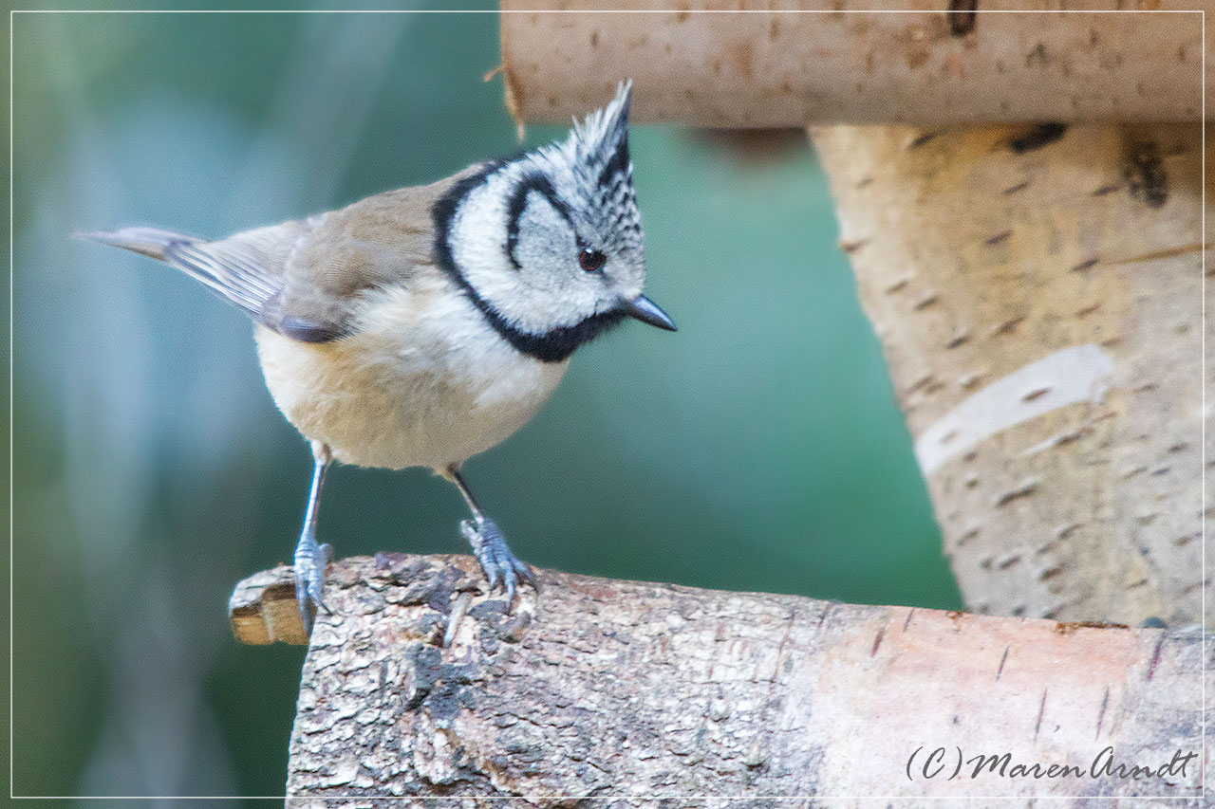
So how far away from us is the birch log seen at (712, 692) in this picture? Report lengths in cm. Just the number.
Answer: 21.7
